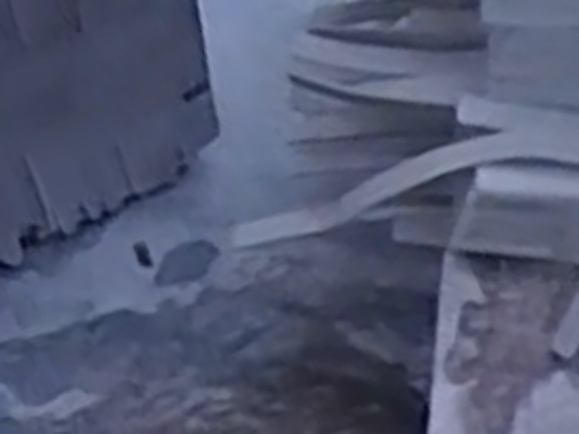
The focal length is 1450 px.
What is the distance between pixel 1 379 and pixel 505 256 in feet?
1.991

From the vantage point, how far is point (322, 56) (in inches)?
63.20

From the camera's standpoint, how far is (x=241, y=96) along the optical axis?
205.7 centimetres

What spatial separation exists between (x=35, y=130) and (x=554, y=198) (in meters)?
0.621

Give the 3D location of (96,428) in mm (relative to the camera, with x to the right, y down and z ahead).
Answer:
(-220, 242, 1640)

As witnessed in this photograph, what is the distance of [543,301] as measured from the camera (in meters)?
1.433

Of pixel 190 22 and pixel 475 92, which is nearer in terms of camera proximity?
pixel 475 92

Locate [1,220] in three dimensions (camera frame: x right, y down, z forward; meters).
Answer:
(-0.355, 0.004, 1.768)

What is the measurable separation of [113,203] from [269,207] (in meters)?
0.239

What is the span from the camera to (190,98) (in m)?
1.917

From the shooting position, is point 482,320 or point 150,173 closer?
point 482,320

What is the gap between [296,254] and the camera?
1801mm

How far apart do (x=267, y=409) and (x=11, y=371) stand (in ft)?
1.009

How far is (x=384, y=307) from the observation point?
1723 millimetres

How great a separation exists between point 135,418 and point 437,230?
416 mm

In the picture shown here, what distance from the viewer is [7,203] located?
5.760ft

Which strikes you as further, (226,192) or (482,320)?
(226,192)

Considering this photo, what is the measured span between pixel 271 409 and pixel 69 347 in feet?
0.859

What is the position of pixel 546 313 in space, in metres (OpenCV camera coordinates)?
(0.249, 0.095, 1.425)

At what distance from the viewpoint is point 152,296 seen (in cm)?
177.8

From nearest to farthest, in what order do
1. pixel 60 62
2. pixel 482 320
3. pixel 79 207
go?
pixel 482 320, pixel 60 62, pixel 79 207

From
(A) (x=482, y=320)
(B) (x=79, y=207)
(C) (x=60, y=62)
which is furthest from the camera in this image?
(B) (x=79, y=207)

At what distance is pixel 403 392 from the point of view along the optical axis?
1.646 m
